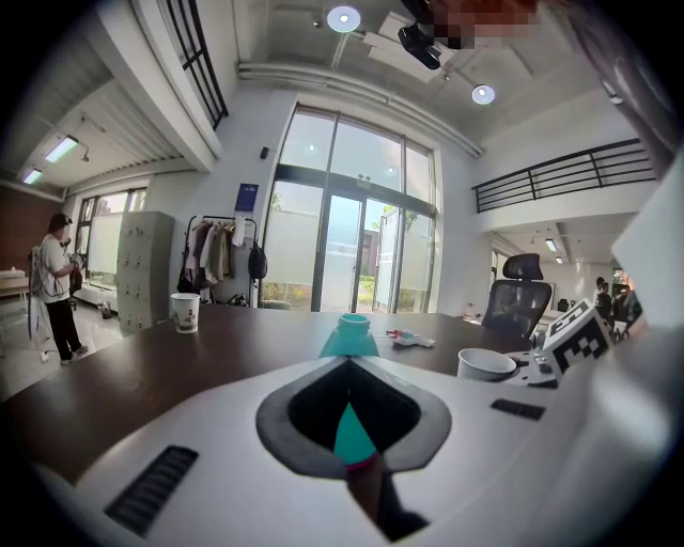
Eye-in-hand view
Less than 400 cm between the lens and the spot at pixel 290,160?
yes
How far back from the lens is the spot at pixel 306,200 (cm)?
265.4 cm
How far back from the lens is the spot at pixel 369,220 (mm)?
3063 mm
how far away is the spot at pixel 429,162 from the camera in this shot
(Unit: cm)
330.8 cm
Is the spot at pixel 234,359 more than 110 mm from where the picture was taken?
yes
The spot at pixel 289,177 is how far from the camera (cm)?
251.0 cm
